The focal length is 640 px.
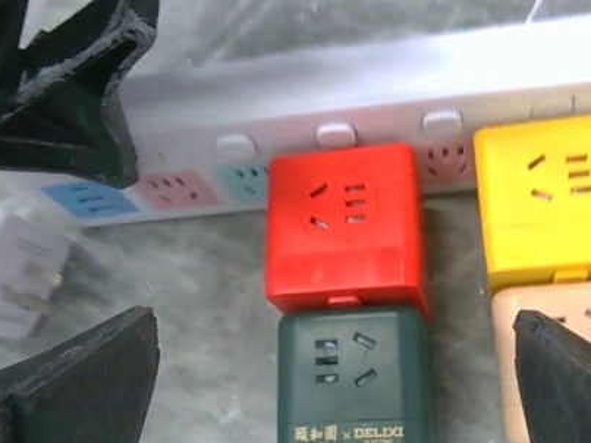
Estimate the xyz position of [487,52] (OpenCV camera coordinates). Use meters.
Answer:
(0.072, -0.063, 0.234)

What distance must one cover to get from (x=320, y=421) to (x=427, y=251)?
0.102 meters

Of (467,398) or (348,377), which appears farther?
(467,398)

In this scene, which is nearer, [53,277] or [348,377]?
[348,377]

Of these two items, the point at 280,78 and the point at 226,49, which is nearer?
the point at 280,78

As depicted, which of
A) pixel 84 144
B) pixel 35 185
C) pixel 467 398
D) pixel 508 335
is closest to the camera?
pixel 508 335

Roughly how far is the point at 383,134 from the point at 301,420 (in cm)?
11.5

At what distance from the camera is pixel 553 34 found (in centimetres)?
22.9

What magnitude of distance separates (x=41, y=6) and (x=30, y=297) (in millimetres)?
188

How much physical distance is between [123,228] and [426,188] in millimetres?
161

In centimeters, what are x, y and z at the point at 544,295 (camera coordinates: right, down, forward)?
(9.1, 2.7, 22.4)

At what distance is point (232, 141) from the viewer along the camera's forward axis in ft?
0.857

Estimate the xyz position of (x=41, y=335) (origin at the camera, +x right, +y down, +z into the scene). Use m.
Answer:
(-0.129, 0.059, 0.339)

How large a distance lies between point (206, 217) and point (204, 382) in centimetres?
8.3

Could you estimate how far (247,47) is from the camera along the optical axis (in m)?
0.356

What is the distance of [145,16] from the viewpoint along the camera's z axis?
179mm

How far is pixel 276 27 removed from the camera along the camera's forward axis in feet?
1.163

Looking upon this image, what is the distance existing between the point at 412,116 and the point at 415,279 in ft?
0.207

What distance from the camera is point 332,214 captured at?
24.5cm

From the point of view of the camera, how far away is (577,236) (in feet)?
0.721

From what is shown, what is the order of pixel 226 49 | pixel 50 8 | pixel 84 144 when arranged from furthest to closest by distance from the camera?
pixel 50 8 > pixel 226 49 > pixel 84 144

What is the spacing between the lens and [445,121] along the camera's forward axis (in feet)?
0.787

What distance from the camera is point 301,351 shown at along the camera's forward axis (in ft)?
0.795
